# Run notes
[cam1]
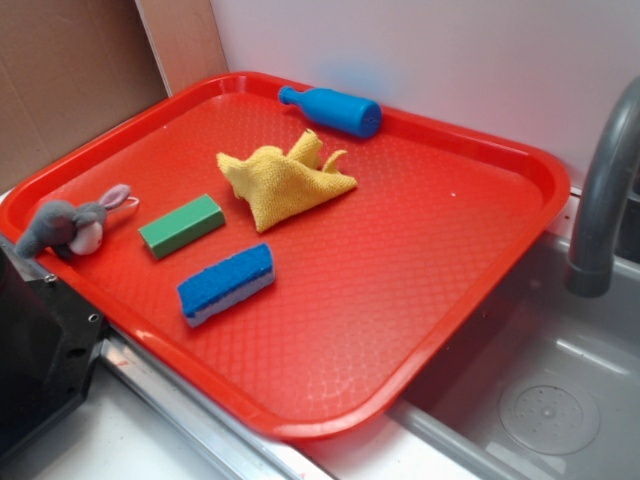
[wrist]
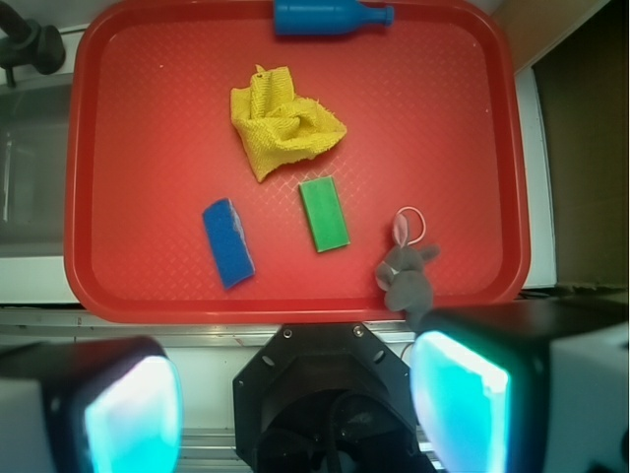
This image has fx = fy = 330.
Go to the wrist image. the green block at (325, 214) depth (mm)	279
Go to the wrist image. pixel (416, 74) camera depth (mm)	302
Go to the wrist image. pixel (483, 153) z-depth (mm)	300
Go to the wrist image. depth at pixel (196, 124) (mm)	295
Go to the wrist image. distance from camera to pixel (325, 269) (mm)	291
